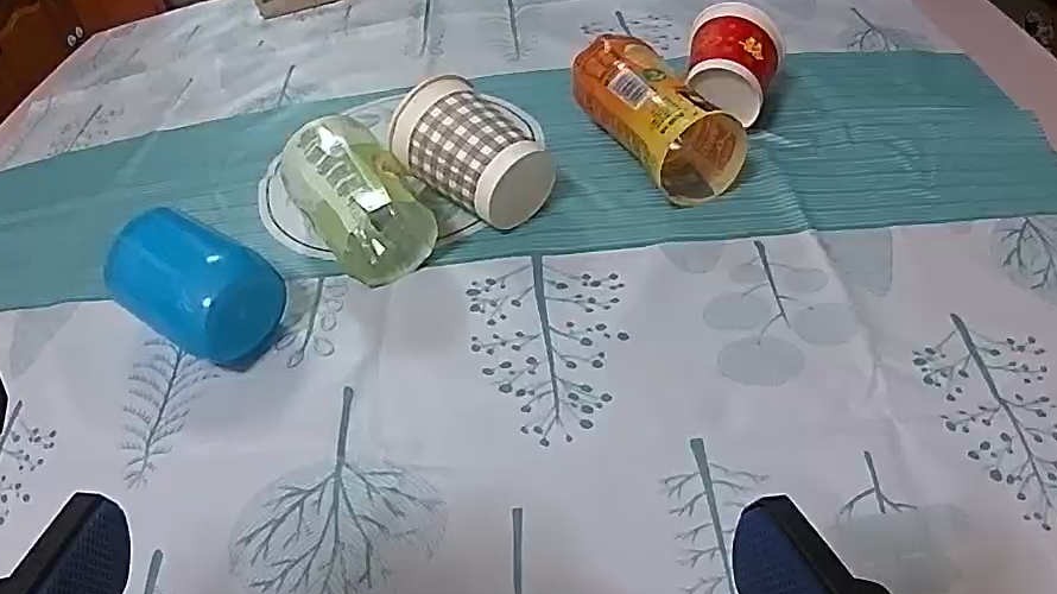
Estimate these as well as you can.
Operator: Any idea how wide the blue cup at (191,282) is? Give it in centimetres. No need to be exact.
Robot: Approximately 8 cm.
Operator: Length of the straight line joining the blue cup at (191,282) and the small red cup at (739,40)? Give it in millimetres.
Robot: My estimate is 468 mm.
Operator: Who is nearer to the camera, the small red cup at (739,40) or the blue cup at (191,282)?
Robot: Going with the blue cup.
